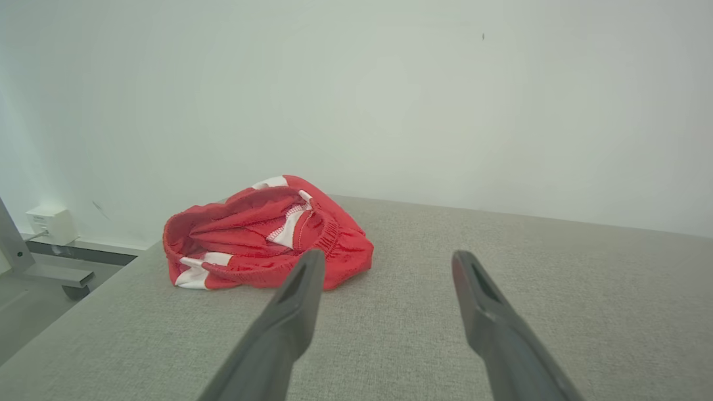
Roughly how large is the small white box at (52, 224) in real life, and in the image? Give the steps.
True size ~ 10.7 cm
Endpoints: (33, 232), (72, 218)
Size in pixels = sqrt((72 - 33)**2 + (232 - 218)**2) = 41 px
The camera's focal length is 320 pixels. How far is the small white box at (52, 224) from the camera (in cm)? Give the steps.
Depth = focal length * true size / size in pixels = 320 * 10.7 / 41 = 83.5 cm
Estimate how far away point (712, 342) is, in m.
0.26
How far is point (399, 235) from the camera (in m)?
0.39
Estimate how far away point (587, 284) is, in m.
0.32
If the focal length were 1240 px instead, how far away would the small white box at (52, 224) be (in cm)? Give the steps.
Depth = focal length * true size / size in pixels = 1240 * 10.7 / 41 = 323.6 cm
